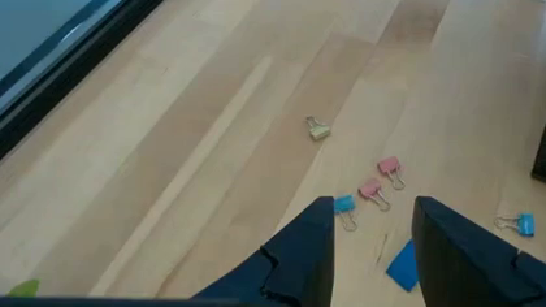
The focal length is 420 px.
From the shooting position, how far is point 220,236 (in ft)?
0.988

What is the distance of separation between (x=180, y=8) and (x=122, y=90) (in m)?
0.119

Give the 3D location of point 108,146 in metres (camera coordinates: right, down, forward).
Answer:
(-0.132, -0.006, 0.360)

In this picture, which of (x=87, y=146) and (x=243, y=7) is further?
(x=243, y=7)

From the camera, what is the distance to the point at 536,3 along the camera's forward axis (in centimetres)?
39.3

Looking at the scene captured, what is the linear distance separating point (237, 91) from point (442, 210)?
0.300 m

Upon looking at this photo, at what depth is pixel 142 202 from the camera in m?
0.326

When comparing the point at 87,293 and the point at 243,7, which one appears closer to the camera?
the point at 87,293

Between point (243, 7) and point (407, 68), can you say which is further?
point (243, 7)

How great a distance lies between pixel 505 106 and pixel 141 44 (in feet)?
1.125

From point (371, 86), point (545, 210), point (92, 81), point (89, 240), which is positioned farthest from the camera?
point (92, 81)

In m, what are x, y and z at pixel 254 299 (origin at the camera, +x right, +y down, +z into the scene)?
(-0.002, 0.020, 0.059)

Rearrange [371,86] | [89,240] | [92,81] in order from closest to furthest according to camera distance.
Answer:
[89,240] → [371,86] → [92,81]

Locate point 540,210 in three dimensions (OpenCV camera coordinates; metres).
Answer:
(0.188, 0.040, 0.276)

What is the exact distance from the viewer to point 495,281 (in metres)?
0.060

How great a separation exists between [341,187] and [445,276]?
23.2cm

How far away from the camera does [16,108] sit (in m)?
0.382

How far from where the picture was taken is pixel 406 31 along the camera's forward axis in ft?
1.292

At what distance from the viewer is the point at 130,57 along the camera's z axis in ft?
1.374

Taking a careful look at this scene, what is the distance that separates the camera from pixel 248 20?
0.431m

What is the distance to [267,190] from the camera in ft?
1.037

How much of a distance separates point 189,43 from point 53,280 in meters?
0.236

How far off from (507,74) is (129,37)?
0.363m
